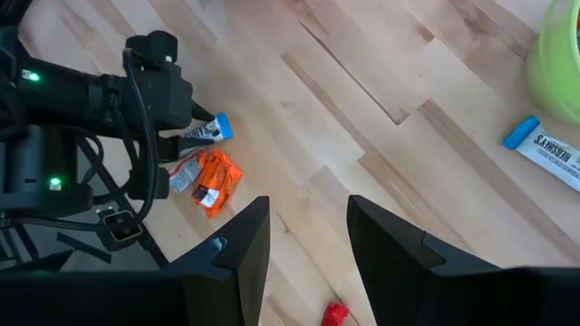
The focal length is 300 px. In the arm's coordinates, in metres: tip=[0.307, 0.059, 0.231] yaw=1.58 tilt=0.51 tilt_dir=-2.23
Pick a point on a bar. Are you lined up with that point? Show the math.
Bar: at (548, 149)
Going straight down, the gripper lands at: (384, 168)
Gap right in the picture ≈ 0.142 m
Gap up in the picture ≈ 0.021 m
Picture right, in the arm's axes = (cos(yaw), sin(yaw)) = (cos(1.58), sin(1.58)) = (-0.009, 1.000)
Picture up, in the arm's axes = (-sin(yaw), cos(yaw)) = (-1.000, -0.009)
Move = gap right × picture right + gap up × picture up = 0.142 × (-0.009, 1.000) + 0.021 × (-1.000, -0.009) = (-0.022, 0.142) m
Target = tip + move = (0.307, 0.059) + (-0.022, 0.142) = (0.285, 0.201) m
Distance to move = √((-0.022)² + 0.142²) = 0.144 m
Lined up (within 0.02 m)? 0.144 ≥ 0.02, so no
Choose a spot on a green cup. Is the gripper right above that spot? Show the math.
Green cup: at (557, 54)
Going straight down, the gripper lands at: (384, 168)
Gap right in the picture ≈ 0.116 m
Gap up in the picture ≈ 0.083 m
Picture right, in the arm's axes = (cos(yaw), sin(yaw)) = (cos(1.58), sin(1.58)) = (-0.009, 1.000)
Picture up, in the arm's axes = (-sin(yaw), cos(yaw)) = (-1.000, -0.009)
Move = gap right × picture right + gap up × picture up = 0.116 × (-0.009, 1.000) + 0.083 × (-1.000, -0.009) = (-0.084, 0.115) m
Target = tip + move = (0.307, 0.059) + (-0.084, 0.115) = (0.223, 0.174) m
Distance to move = √((-0.084)² + 0.115²) = 0.142 m
Lined up (within 0.02 m)? 0.142 ≥ 0.02, so no
